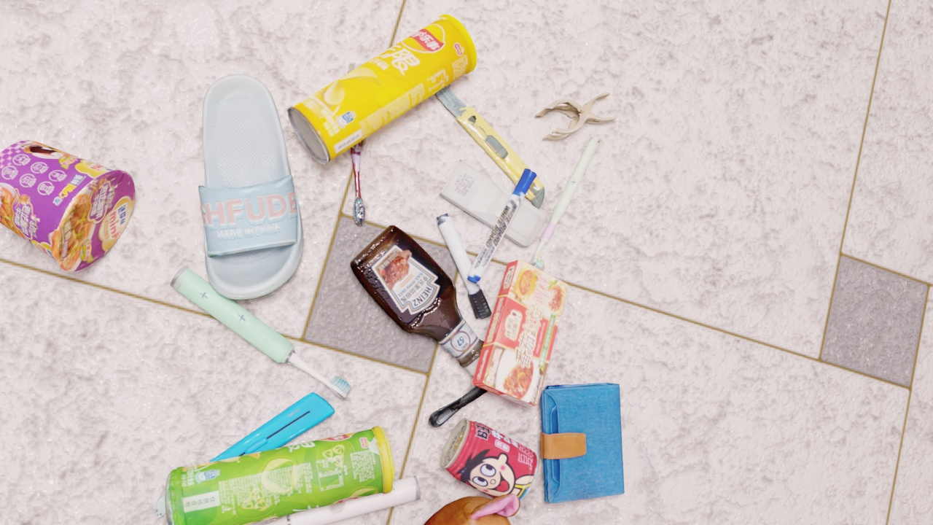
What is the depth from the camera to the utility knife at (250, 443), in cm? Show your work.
Edges: (155, 507), (326, 400)
Physical span across the line of sight: about 21.5 cm
Span in the image = sqrt((326 - 155)^2 + (507 - 400)^2) = 202 px
Focal length: about 670 px
Depth = focal length * physical span / span in the image = 670 * 21.5 / 202 = 71.3 cm
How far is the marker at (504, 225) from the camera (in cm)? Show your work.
Edges: (532, 170), (471, 282)
Physical span across the line of sight: about 14.6 cm
Span in the image = sqrt((532 - 471)^2 + (282 - 170)^2) = 128 px
Depth = focal length * physical span / span in the image = 670 * 14.6 / 128 = 76.4 cm
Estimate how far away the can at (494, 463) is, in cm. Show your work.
Edges: (448, 439), (532, 482)
Physical span across the line of sight: about 10.5 cm
Span in the image = sqrt((532 - 448)^2 + (482 - 439)^2) = 94 px
Depth = focal length * physical span / span in the image = 670 * 10.5 / 94 = 74.8 cm
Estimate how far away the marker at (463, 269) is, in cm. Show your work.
Edges: (441, 214), (485, 318)
Physical span across the line of sight: about 13.1 cm
Span in the image = sqrt((485 - 441)^2 + (318 - 214)^2) = 113 px
Depth = focal length * physical span / span in the image = 670 * 13.1 / 113 = 77.7 cm
